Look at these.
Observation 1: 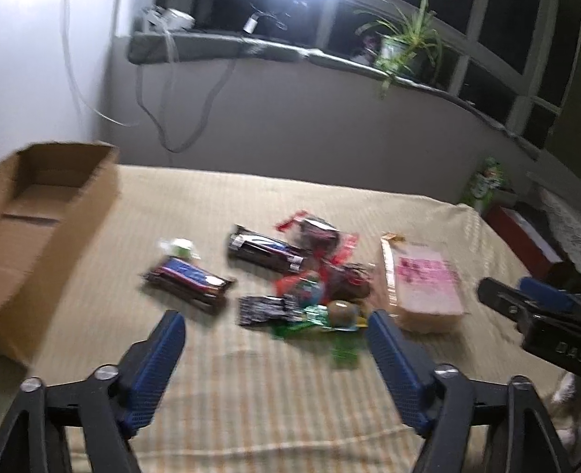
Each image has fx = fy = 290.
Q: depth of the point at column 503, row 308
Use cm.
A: 14.7
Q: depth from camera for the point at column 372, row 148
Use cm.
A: 77.3
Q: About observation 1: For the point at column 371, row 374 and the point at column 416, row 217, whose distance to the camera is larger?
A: point at column 416, row 217
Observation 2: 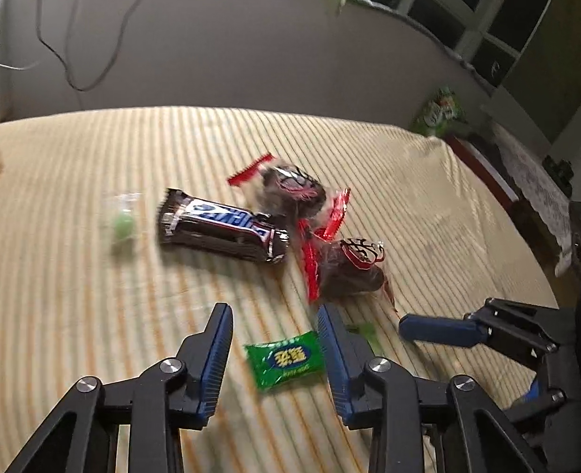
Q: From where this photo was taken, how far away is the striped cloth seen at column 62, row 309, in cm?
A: 11.3
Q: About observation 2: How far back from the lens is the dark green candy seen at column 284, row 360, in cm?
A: 13.7
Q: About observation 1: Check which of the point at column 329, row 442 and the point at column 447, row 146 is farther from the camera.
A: point at column 447, row 146
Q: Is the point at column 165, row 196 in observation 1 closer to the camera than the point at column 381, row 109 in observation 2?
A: Yes
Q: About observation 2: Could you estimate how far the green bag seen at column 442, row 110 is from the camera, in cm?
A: 79.2
